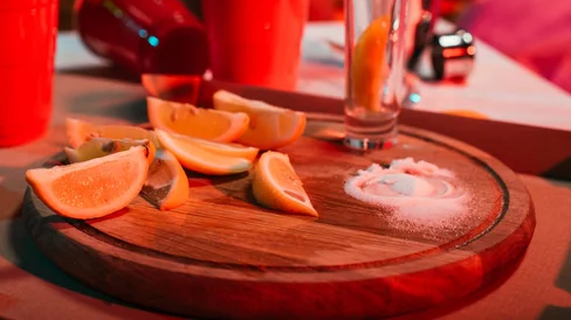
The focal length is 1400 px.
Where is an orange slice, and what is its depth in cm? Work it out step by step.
Position in the image: (91, 183)
Edge pixels: (38, 195), (146, 173)
Size in the image = √((146 - 38)² + (195 - 173)²) = 110 px
Physical size ≈ 6.1 cm
Depth = focal length · physical size / size in the image = 1400 · 6.1 / 110 = 77.6 cm
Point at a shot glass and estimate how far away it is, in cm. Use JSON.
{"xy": [375, 58], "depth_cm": 87.3}
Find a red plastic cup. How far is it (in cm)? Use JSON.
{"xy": [2, 43], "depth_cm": 90.9}
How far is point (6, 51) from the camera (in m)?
0.912
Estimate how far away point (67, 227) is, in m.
0.748
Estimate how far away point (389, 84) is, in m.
0.874
